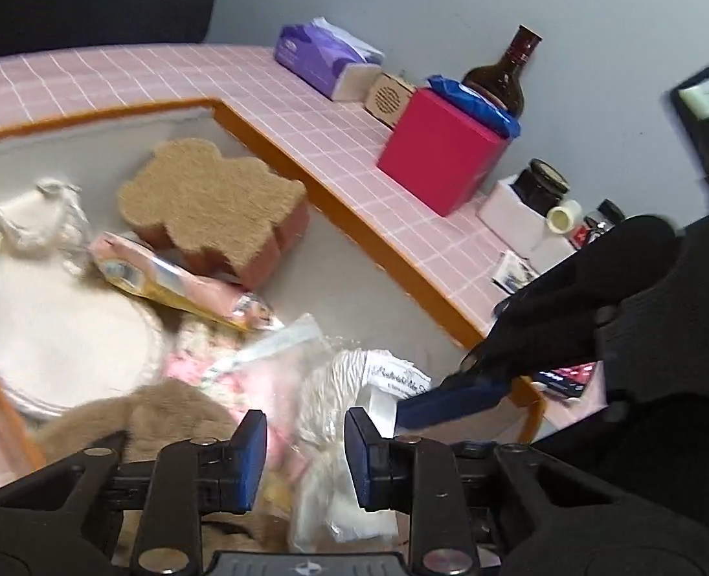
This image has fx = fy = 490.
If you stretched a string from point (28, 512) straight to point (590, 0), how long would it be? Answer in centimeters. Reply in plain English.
About 73.1 centimeters.
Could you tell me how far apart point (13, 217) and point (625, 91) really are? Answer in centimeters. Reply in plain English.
67.9 centimeters
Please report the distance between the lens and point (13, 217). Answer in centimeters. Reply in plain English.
Somewhere near 21.1 centimeters.
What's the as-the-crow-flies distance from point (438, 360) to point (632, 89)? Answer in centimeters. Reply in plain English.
The distance is about 52.0 centimeters.
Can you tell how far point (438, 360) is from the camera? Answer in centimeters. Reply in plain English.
Approximately 27.2 centimeters.
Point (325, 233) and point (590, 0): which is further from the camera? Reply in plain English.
point (590, 0)
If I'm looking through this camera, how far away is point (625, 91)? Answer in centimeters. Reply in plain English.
Looks like 54.0 centimeters.
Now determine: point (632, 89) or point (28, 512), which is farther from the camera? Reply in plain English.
That's point (632, 89).
